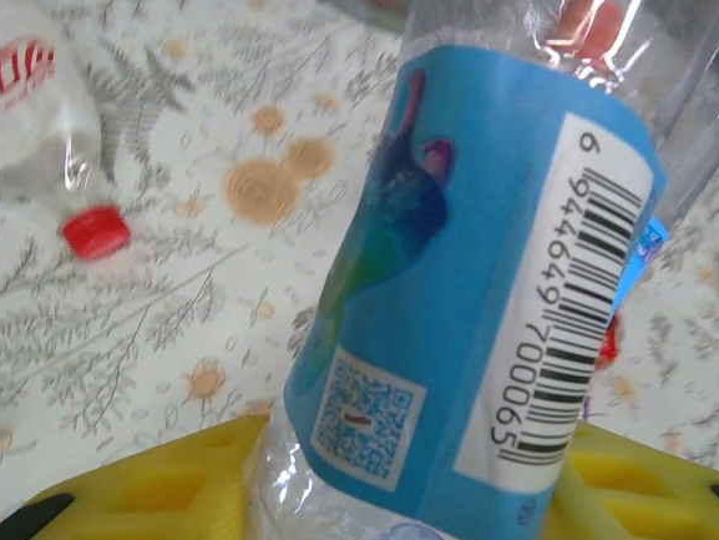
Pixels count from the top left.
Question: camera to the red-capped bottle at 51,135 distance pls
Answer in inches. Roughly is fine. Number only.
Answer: 10

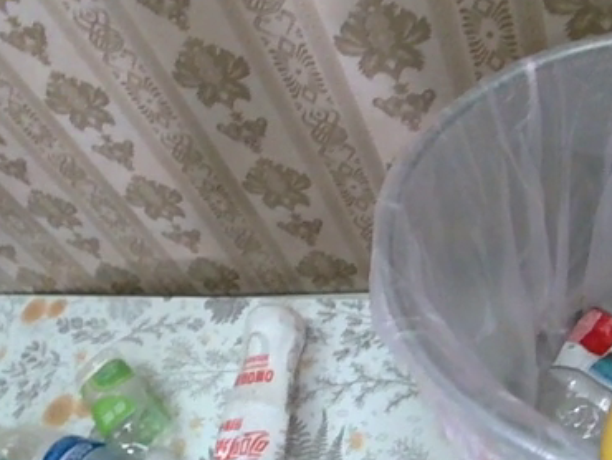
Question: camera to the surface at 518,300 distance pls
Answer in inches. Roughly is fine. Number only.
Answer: 19

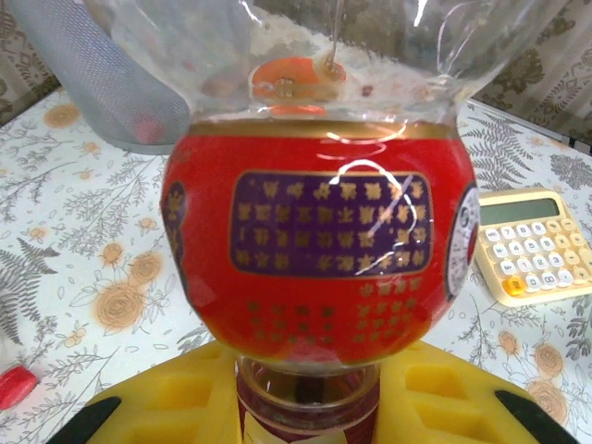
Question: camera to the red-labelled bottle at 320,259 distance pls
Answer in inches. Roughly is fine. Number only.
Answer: 2

